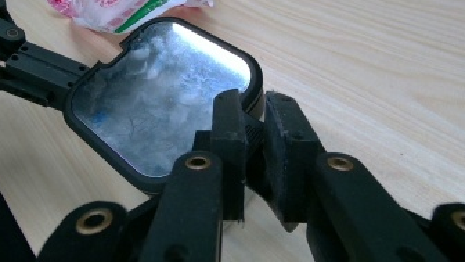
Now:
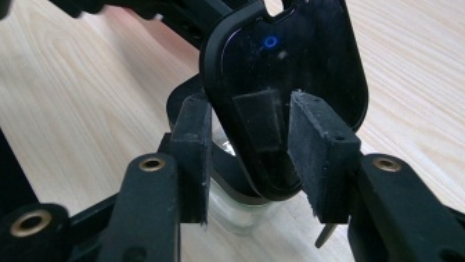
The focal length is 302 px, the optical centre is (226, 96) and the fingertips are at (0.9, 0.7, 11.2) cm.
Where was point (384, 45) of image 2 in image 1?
out of view
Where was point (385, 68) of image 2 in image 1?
[364, 19]
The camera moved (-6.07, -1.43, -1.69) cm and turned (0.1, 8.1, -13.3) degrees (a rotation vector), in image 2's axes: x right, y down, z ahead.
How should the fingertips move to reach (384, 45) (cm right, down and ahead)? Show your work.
In image 1: out of view, so can't triangulate
Depth by eye ~ 31.1 cm
Right of the camera ~ 16.4 cm
Down from the camera ~ -5.4 cm
Offset = (right, down, depth) - fingertips = (16.4, -5.4, 31.1) - (0.9, 0.7, 11.2) = (15.5, -6.1, 19.9) cm
Is that point where the fingertips would close? no
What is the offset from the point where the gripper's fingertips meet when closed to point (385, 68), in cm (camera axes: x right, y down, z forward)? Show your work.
In image 1: (364, 19)
Lens distortion: small
Without the rotation = (364, 19) rotated by (-0.1, -8.1, 13.3) degrees = (328, 51)
Disparity in x = 328 - 385 = -57 px
Pixels from centre = 328 - 226 = 102 px
Depth = (focal length * move right - pixels from centre * move ahead) / disparity = (302 * (-6.07) - 102 * (-1.69)) / (-57) = (-1833.14 - (-172.38)) / (-57) = -1660.76 / (-57) = 29.1 cm
Right of the camera = (x - centre x) * depth / focal length = (385 - 226) * 29.1 / 302 = 15.3 cm
Down from the camera = (y - centre y) * depth / focal length = (68 - 96) * 29.1 / 302 = -2.7 cm
Offset = (right, down, depth) - fingertips = (15.3, -2.7, 29.1) - (0.9, 0.7, 11.2) = (14.4, -3.4, 17.9) cm
Is that point where the fingertips would close? no
